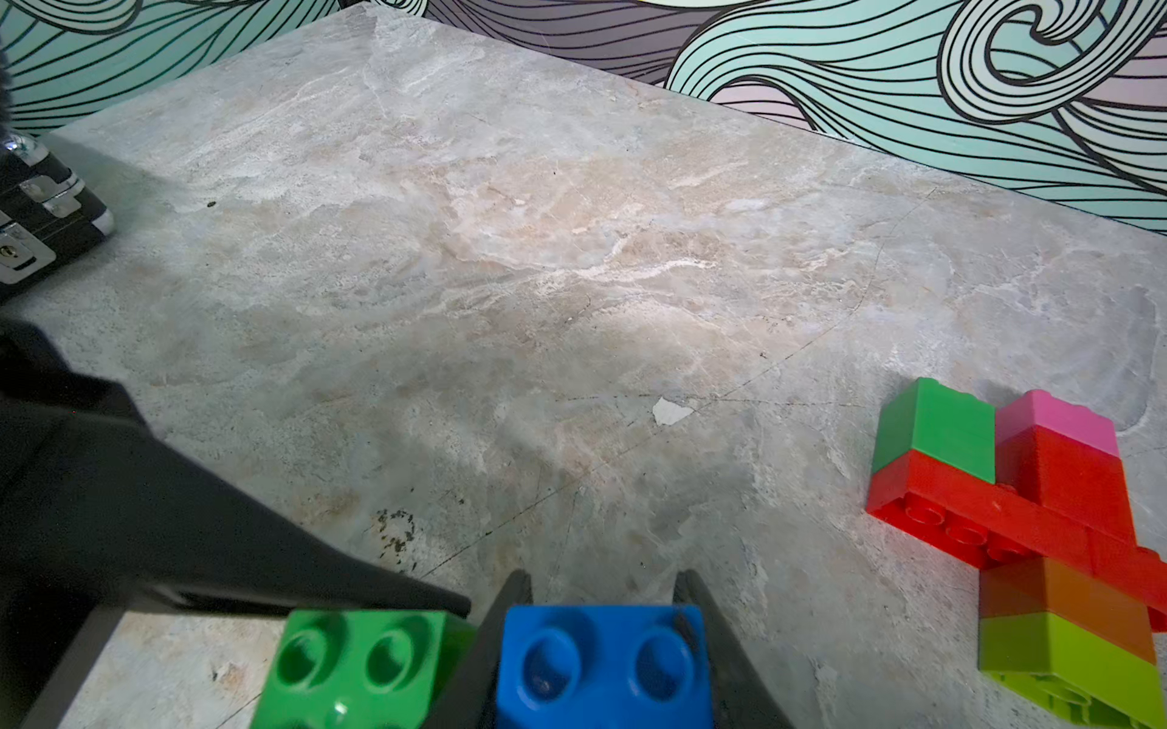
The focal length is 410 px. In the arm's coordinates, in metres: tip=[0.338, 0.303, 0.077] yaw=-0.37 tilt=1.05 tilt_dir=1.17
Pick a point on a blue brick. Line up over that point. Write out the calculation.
Blue brick: at (603, 670)
Spot straight below the gripper: (587, 618)
Gap right in the picture ≈ -0.001 m
Gap up in the picture ≈ -0.013 m
Picture right, in the arm's axes = (cos(yaw), sin(yaw)) = (cos(-0.37), sin(-0.37)) = (0.932, -0.362)
Picture up, in the arm's axes = (-sin(yaw), cos(yaw)) = (0.362, 0.932)
Move = gap right · picture right + gap up · picture up = -0.001 · (0.932, -0.362) + (-0.013) · (0.362, 0.932) = (-0.006, -0.012) m
New position = tip + move = (0.338, 0.303) + (-0.006, -0.012) = (0.332, 0.291) m
Distance to move = √((-0.006)² + (-0.012)²) = 0.013 m
Lined up already (within 0.02 m)? 0.013 < 0.02, so yes
